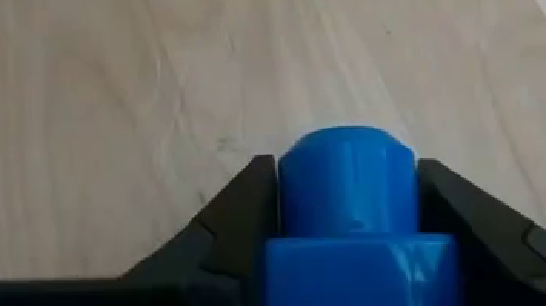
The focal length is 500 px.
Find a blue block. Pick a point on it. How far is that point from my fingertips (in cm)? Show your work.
Where the fingertips would meet: pixel (350, 176), depth ≈ 10.9 cm
Blue block: pixel (346, 229), depth ≈ 8.2 cm
Ahead = object depth - fingertip depth = 8.2 - 10.9 = -2.7 cm
Right of the fingertips ≈ -0.3 cm
Down from the fingertips ≈ 0.4 cm
Total distance = √(ahead² + right² + down²) = √((-2.7)² + (-0.3)² + 0.4²) = 2.7 cm
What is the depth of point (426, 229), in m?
0.09
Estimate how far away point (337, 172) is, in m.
0.09
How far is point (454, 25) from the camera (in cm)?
11.3
